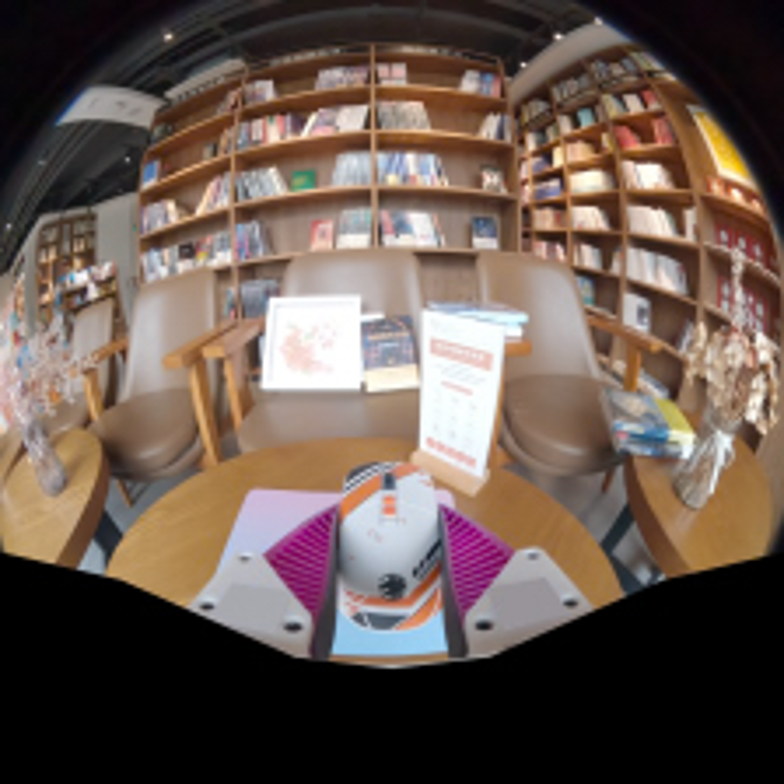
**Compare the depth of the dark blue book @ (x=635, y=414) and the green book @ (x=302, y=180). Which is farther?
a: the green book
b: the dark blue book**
a

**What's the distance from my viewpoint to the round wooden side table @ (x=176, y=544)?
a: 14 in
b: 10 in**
b

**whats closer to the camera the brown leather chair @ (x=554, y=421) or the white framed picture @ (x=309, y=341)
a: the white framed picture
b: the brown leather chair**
b

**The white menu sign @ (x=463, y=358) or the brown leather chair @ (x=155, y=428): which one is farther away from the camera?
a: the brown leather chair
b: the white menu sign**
a

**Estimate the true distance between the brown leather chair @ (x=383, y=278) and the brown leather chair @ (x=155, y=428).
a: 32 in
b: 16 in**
a

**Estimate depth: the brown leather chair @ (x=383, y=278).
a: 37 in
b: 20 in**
a

